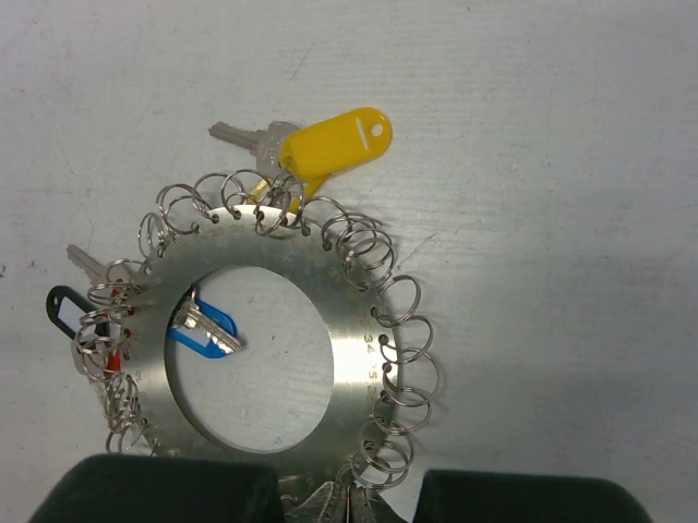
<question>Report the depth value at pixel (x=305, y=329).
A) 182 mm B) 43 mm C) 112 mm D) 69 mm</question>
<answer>A</answer>
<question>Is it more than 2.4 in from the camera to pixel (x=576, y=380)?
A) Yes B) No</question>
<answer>A</answer>
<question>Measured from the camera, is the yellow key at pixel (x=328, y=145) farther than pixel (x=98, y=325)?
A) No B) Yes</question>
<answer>A</answer>
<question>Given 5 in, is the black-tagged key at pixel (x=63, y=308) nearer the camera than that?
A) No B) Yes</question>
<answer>A</answer>
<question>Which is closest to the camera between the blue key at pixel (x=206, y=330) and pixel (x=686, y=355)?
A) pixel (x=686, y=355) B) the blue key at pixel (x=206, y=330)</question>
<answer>A</answer>
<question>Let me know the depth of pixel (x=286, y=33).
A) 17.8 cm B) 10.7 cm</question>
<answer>A</answer>
